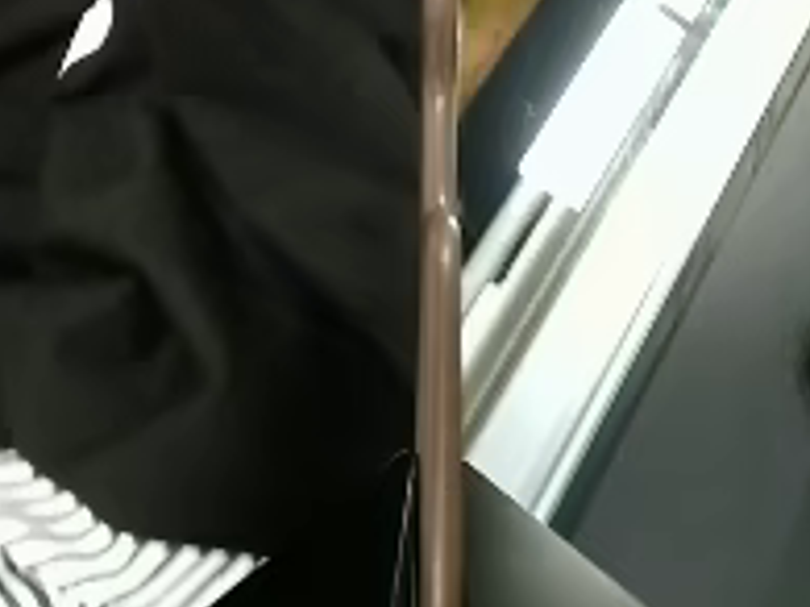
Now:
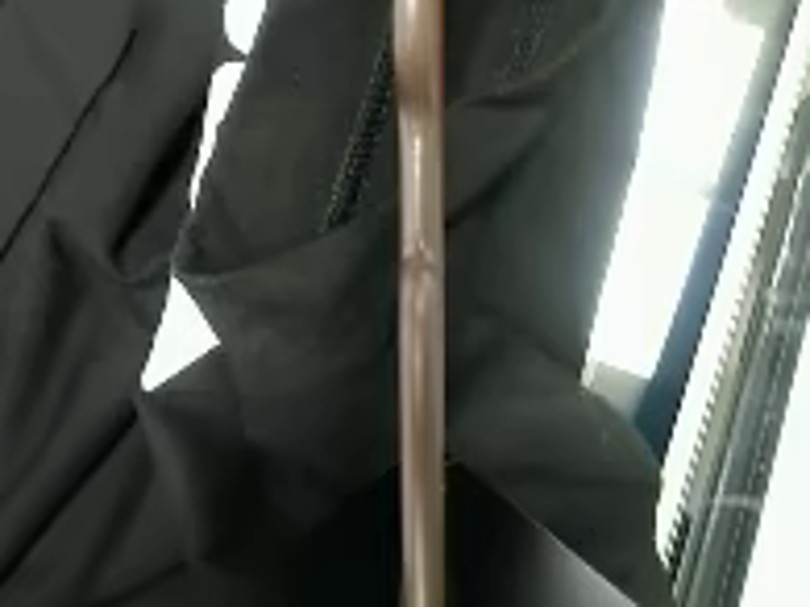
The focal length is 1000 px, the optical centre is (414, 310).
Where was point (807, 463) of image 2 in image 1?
[674, 120]
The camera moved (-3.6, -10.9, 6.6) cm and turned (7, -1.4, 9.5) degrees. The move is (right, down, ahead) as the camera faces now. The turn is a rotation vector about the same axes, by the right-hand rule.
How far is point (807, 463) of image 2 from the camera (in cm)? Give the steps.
Match in image 1: (674, 120)
Lens distortion: small
Corrected for the turn = (674, 120) rotated by (-7, 1.4, -9.5) degrees = (671, 201)
Disparity in y = 201 - 463 = -262 px
Pixels from centre = 201 - 310 = -109 px
Depth = (focal length * move down - pixels from centre * move ahead) / disparity = (1000 * (-10.9) - (-109) * 6.6) / (-262) = (-10900 - (-719.4)) / (-262) = -10180.6 / (-262) = 38.9 cm
